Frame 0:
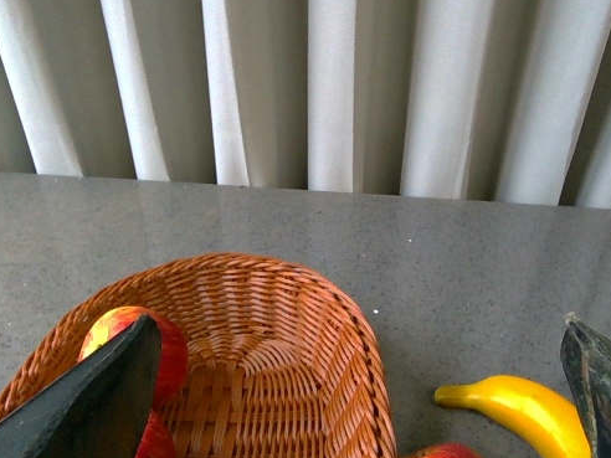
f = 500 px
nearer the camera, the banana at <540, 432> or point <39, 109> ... banana at <540, 432>
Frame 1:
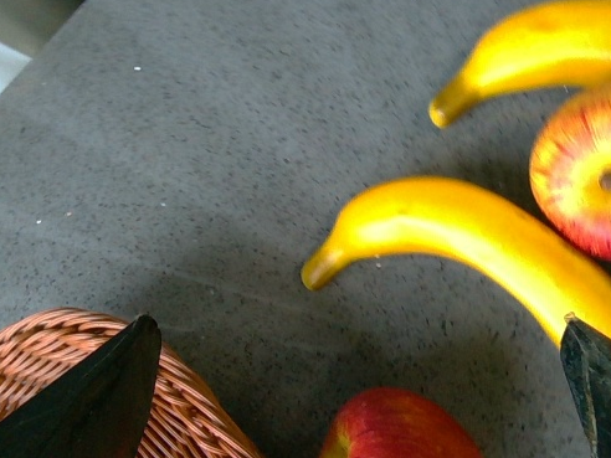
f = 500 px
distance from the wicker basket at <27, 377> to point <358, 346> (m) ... 0.19
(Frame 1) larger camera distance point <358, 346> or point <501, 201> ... point <358, 346>
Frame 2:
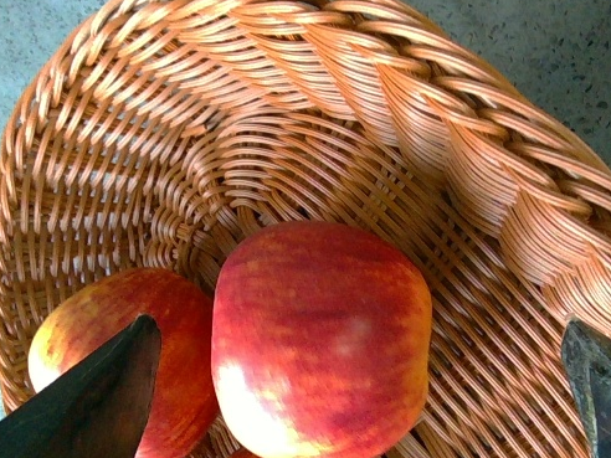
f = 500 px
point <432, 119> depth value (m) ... 0.14
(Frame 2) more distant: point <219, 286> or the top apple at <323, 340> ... point <219, 286>
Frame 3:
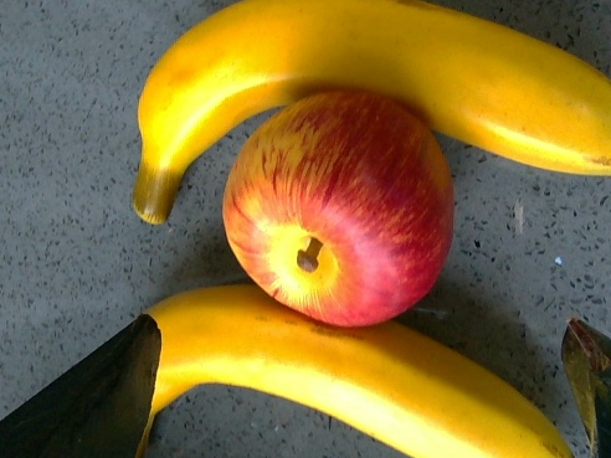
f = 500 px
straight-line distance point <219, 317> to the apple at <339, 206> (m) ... 0.08
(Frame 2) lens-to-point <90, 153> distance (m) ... 0.22
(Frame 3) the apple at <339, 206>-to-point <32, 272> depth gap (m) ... 0.14
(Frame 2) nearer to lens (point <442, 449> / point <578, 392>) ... point <578, 392>
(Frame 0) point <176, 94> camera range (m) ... 0.66
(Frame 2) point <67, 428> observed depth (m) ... 0.07
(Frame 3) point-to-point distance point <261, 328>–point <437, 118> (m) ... 0.09
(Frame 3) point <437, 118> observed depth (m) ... 0.16
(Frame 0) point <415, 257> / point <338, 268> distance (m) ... 0.09
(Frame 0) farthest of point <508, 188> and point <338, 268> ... point <508, 188>
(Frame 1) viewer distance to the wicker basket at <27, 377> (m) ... 0.29
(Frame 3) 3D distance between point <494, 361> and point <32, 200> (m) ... 0.24
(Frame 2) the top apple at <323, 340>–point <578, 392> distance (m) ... 0.06
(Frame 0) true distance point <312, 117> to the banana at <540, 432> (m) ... 0.45
